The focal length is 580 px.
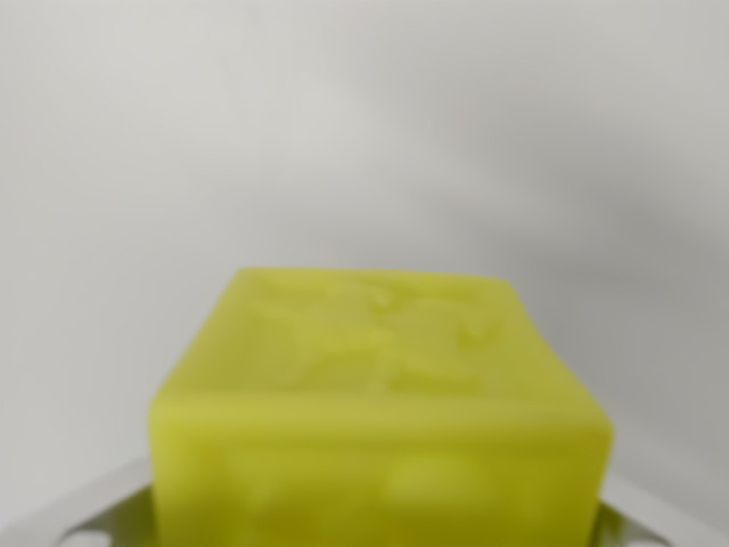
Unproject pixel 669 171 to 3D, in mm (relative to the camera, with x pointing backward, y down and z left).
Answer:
(-286, -51, -146)

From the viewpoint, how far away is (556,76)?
0.27 meters

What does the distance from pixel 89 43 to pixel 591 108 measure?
0.778ft

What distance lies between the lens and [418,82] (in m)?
0.27

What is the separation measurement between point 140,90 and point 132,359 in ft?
0.46

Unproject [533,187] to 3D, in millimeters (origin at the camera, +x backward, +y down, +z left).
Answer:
(-288, -44, -80)

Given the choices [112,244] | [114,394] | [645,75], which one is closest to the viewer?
[645,75]

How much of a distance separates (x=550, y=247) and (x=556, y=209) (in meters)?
0.02

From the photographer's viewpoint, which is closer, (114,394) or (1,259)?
(1,259)

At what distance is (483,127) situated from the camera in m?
0.28

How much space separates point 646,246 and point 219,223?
218 millimetres

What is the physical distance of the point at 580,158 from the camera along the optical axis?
28.5cm

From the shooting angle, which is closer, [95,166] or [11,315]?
[95,166]

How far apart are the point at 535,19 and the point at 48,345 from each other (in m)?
0.29

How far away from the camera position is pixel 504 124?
0.918 feet

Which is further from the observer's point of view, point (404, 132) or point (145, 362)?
point (145, 362)

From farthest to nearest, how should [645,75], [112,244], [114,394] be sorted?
[114,394] → [112,244] → [645,75]

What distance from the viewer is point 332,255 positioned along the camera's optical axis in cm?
29.7

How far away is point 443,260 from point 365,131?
0.250ft

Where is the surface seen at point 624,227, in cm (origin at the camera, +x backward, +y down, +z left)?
(-29.4, -2.4, -12.8)

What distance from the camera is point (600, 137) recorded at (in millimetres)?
282

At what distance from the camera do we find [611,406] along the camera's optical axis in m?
0.32

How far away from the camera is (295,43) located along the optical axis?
0.27 metres
